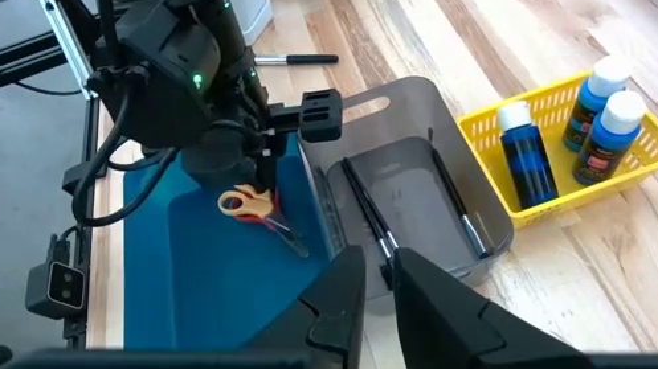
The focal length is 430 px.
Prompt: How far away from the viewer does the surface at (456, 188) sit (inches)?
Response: about 16.7 inches

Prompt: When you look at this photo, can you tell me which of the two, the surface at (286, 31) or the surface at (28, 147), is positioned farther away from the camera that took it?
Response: the surface at (28, 147)

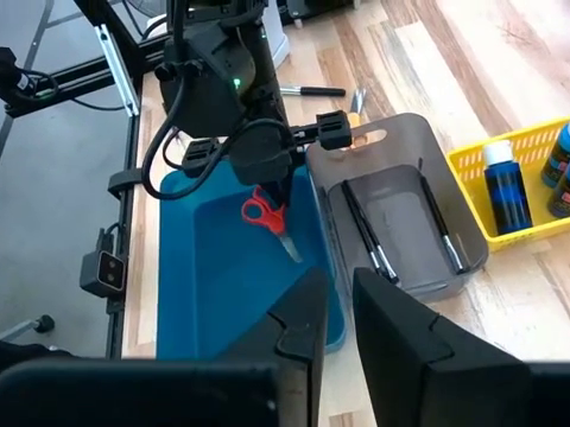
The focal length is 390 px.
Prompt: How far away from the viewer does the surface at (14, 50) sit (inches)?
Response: about 114.8 inches

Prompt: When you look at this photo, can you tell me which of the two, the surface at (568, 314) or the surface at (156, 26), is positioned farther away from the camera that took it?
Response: the surface at (156, 26)

